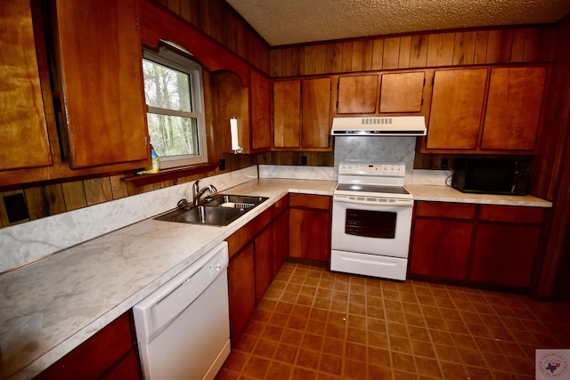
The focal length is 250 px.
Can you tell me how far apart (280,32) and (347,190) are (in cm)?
173

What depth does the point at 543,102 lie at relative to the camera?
2283mm

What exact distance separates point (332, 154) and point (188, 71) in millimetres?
1823

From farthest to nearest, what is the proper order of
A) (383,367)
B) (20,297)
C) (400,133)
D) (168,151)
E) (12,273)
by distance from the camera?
(400,133)
(168,151)
(383,367)
(12,273)
(20,297)

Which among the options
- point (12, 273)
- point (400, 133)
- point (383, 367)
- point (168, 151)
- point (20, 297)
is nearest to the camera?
point (20, 297)

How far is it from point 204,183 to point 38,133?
57.2 inches

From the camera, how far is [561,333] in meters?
1.89

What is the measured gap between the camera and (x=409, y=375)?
155 centimetres

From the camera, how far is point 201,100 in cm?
224

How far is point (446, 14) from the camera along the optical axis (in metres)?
2.12

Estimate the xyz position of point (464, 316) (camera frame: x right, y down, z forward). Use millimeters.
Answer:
(1478, 1041, 2078)

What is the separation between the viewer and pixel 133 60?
115 cm

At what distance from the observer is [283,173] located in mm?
3355

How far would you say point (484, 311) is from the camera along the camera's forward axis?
84.3 inches

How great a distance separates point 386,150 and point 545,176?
4.51 feet

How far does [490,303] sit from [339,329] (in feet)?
4.74

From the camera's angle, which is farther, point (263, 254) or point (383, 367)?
point (263, 254)

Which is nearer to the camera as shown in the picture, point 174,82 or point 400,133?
point 174,82

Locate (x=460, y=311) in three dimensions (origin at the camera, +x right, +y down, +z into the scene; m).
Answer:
(1.48, 1.03, 2.13)

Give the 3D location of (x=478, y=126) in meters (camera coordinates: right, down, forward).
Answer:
(1.88, -0.61, 2.45)

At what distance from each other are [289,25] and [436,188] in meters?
2.24

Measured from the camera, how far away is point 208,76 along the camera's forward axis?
2.27 meters

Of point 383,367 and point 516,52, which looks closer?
point 383,367
